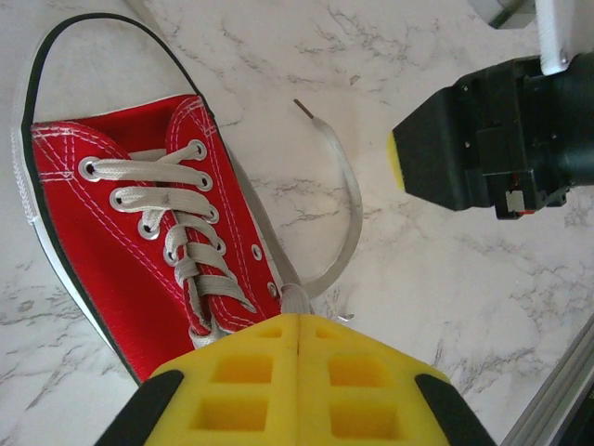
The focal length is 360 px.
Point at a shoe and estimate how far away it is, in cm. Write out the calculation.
Pixel: (135, 190)
Opposite edges: (67, 290), (218, 129)
Span in the image = √((218 − 67)² + (290 − 129)²) = 221 px
Physical span ≈ 9.6 cm
Distance = focal length × physical span / span in the image = 360 × 9.6 / 221 = 15.6 cm
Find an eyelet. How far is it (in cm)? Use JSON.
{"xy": [85, 166], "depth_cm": 14.5}
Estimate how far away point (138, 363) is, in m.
0.144
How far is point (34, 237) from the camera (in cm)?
16.1
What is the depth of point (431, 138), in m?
0.179
